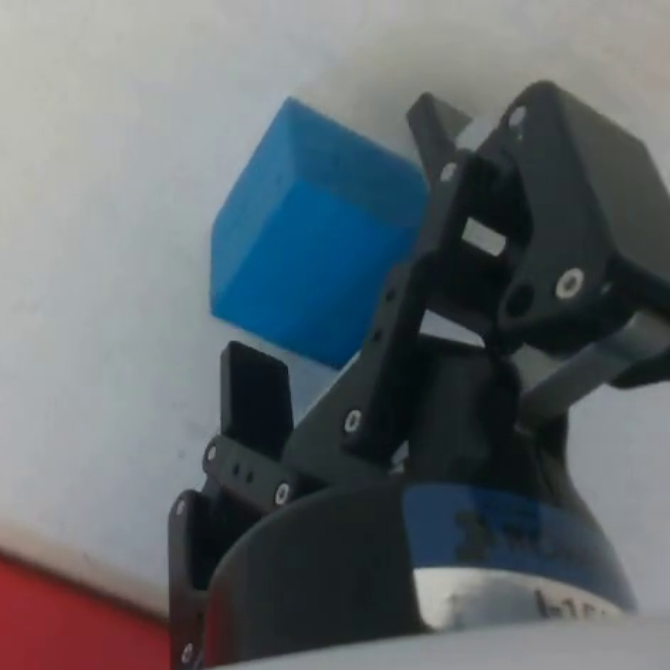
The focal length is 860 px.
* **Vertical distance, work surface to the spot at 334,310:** 0.052 meters.
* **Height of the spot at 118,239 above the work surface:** 0.000 meters.
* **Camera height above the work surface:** 0.248 meters.
